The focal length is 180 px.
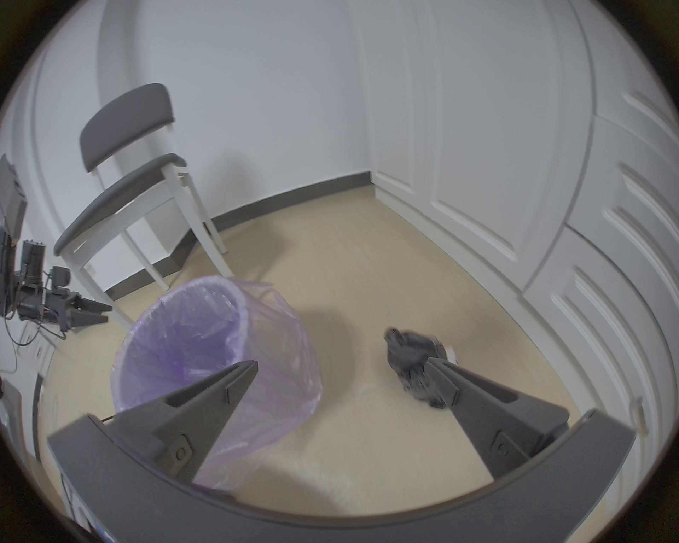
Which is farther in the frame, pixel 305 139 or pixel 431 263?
pixel 305 139

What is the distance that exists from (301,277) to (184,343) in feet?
1.20

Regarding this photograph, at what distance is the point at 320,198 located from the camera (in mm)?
1031

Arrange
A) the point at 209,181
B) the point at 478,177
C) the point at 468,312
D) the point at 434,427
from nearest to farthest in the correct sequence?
the point at 434,427, the point at 478,177, the point at 468,312, the point at 209,181

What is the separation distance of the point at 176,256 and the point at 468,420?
1101 mm

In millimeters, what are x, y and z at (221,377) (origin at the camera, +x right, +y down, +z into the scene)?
(-51, 45, 64)

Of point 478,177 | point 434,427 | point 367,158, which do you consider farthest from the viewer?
point 367,158

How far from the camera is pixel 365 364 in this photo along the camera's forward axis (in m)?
0.34

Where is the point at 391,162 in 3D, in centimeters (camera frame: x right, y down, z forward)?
(20.0, -42.3, 62.4)

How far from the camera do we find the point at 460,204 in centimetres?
39.5

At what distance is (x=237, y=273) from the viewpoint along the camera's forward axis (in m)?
0.63

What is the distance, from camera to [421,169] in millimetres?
486

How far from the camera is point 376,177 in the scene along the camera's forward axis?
0.79 meters

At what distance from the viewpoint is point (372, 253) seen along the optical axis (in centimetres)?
59.0

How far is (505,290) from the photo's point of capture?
337 mm

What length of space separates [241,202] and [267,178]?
0.655ft

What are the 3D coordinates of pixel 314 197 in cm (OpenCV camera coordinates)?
(-14.7, -43.6, 102.0)

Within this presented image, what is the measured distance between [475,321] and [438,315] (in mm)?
91

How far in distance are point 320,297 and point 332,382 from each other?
0.23m

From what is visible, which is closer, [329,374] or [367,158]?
[329,374]

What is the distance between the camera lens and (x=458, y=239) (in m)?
0.45

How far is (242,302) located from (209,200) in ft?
3.23
